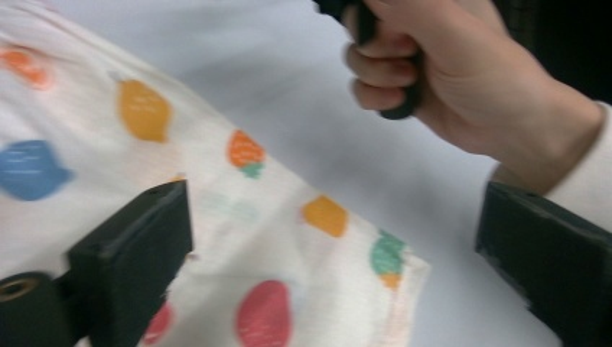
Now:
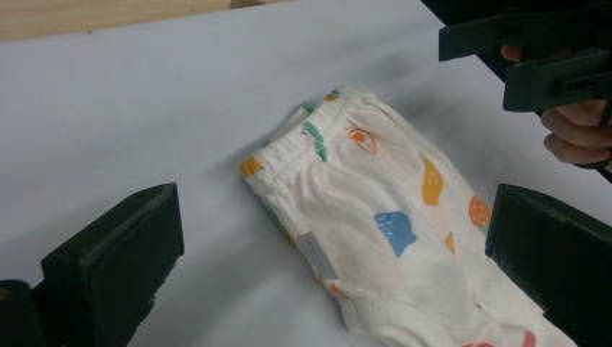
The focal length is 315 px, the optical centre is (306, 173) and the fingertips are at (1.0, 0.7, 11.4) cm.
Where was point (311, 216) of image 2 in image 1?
out of view
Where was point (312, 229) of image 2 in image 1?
out of view
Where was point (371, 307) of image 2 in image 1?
out of view
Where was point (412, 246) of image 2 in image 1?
[71, 187]
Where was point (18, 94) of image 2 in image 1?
out of view
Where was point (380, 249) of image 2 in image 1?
out of view
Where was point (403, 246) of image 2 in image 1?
[53, 187]
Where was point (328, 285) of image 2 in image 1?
out of view
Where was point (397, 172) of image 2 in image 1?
[76, 98]
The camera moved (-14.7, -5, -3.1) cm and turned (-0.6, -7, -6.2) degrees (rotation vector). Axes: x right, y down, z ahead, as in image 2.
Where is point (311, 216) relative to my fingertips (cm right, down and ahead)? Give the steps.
In image 1: out of view, so can't triangulate
Estimated depth ≈ 16.0 cm
Right of the camera = (x - centre x) * depth / focal length = (311 - 306) * 16.0 / 315 = 0.3 cm
Down from the camera = (y - centre y) * depth / focal length = (216 - 173) * 16.0 / 315 = 2.2 cm
Offset = (right, down, depth) - fingertips = (0.3, 2.2, 16.0) - (1.0, 0.7, 11.4) = (-0.7, 1.5, 4.6) cm
Between the fingers? no
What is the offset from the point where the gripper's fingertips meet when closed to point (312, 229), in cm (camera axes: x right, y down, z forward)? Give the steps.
In image 1: out of view, so can't triangulate
Estimated depth ≈ 15.8 cm
Right of the camera = (x - centre x) * depth / focal length = (312 - 306) * 15.8 / 315 = 0.3 cm
Down from the camera = (y - centre y) * depth / focal length = (229 - 173) * 15.8 / 315 = 2.8 cm
Offset = (right, down, depth) - fingertips = (0.3, 2.8, 15.8) - (1.0, 0.7, 11.4) = (-0.7, 2.1, 4.4) cm
Between the fingers? no
